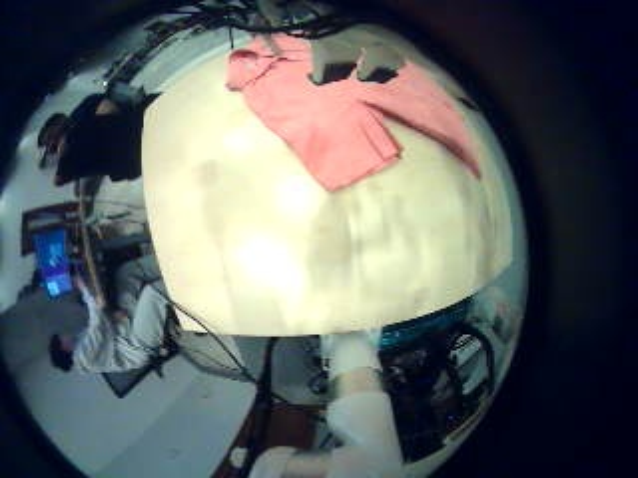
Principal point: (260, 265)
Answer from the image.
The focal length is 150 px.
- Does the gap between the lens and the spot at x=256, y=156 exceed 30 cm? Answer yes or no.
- no
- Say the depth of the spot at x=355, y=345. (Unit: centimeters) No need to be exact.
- about 21 cm
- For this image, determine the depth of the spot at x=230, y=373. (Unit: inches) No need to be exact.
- about 60 in
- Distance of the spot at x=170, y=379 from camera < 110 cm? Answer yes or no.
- no
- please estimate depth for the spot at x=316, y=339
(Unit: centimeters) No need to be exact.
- about 43 cm
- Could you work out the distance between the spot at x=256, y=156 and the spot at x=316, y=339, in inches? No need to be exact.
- about 20 in
